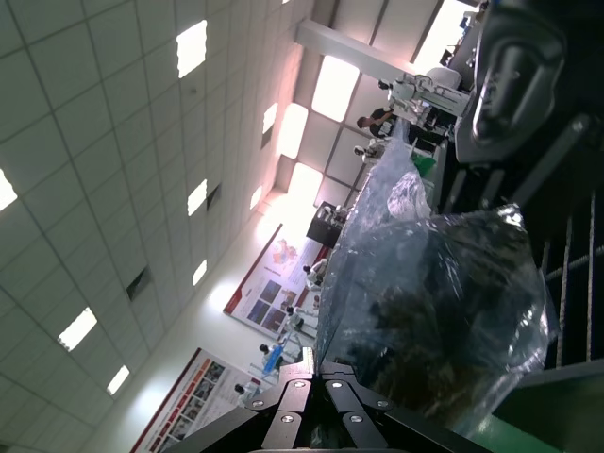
z offset the spot at [295, 124] from the spot at [18, 371]:
3.93 metres.
the spot at [30, 398] distance from viewpoint:
3.99 metres.
true distance the spot at [274, 259] to the spot at [41, 28]:
5.94 metres.
greater camera distance (the spot at [41, 28], the spot at [71, 90]):
The spot at [71, 90].
the spot at [274, 259] depth from viewpoint:
7.71 metres.
depth to the spot at [41, 34]:
2.17 metres.
